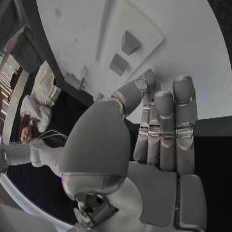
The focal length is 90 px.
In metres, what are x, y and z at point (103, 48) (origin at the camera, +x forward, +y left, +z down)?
(0.120, 0.022, -0.082)

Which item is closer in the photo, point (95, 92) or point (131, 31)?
point (131, 31)

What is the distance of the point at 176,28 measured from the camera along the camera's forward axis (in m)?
0.05

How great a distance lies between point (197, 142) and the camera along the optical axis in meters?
0.18

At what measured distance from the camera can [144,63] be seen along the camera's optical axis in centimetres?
10.9

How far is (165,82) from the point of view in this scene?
0.12m

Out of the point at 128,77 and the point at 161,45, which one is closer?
the point at 161,45

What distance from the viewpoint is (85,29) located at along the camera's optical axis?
9.7 centimetres

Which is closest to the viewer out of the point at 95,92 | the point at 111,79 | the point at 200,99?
the point at 200,99

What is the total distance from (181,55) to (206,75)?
0.04 meters

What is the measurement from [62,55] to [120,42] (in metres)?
0.18

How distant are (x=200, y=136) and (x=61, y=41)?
1.332 ft

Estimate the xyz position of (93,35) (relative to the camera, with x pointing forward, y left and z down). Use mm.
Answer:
(103, 36, -89)

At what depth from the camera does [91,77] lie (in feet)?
0.71

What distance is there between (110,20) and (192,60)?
0.327ft

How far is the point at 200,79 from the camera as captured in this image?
7.4 centimetres

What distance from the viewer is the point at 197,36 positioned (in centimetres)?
4.4

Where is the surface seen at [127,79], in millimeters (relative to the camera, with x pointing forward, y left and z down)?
(146, -18, -52)

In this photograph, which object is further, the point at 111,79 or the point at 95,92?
the point at 95,92

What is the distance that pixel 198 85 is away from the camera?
0.268ft

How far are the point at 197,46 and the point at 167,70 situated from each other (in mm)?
49

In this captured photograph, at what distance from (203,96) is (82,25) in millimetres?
196

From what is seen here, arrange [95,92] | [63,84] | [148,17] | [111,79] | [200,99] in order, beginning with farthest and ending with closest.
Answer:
[63,84] → [95,92] → [111,79] → [200,99] → [148,17]
